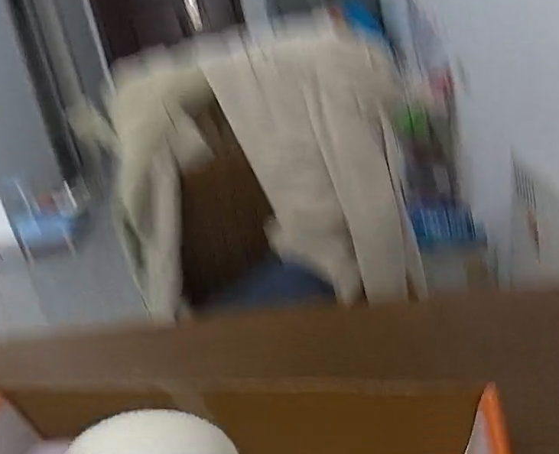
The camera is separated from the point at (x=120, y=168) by 98.5 cm.
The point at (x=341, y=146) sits 93.5 cm from the camera.
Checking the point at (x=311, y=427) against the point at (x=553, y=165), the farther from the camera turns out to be the point at (x=553, y=165).
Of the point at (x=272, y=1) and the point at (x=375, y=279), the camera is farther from the point at (x=272, y=1).
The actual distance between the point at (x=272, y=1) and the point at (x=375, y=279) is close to 212.7 cm.
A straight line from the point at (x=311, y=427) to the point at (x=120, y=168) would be 76.1 cm long.
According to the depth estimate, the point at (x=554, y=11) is 94.1 cm from the camera.
